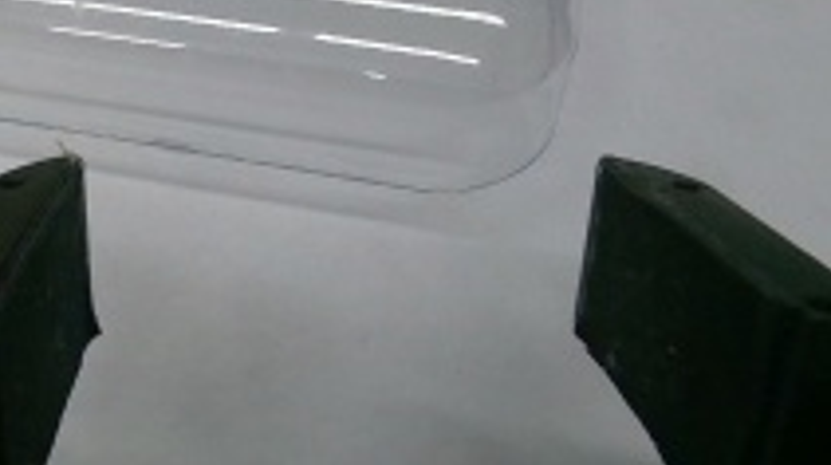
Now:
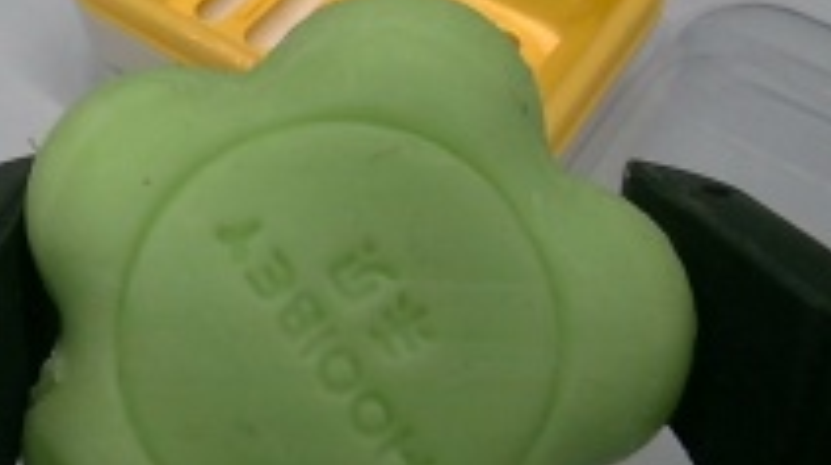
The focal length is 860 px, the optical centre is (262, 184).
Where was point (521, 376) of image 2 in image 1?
moved
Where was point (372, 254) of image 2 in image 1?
moved
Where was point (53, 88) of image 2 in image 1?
out of view
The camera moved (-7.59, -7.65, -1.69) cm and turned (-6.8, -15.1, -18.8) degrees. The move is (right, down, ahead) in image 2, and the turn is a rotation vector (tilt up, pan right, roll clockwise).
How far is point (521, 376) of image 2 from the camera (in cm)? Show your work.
Same point in image 1: it moved, so can't triangulate
Estimated depth ≈ 6.7 cm
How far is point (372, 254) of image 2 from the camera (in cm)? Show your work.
Same point in image 1: it moved, so can't triangulate
Estimated depth ≈ 6.6 cm
